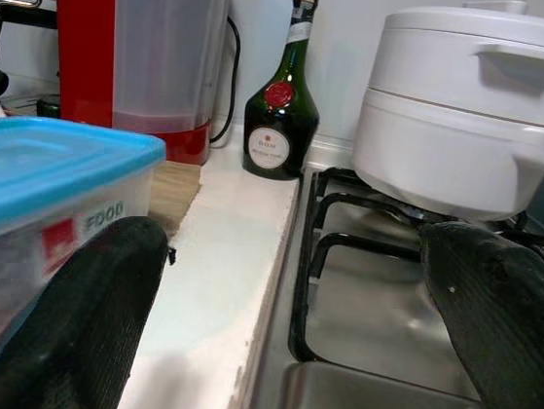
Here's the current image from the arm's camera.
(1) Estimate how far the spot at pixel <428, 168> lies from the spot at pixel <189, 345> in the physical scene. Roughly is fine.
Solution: 25 cm
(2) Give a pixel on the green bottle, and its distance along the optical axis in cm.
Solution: <279, 113>, 48 cm
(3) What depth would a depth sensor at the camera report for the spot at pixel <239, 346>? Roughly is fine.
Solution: 22 cm
